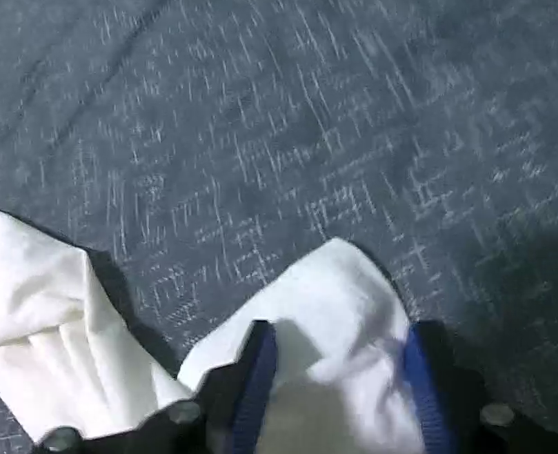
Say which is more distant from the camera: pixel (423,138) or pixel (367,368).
Pixel (423,138).
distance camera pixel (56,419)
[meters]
0.161 meters.
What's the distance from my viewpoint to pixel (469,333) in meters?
0.120 meters.
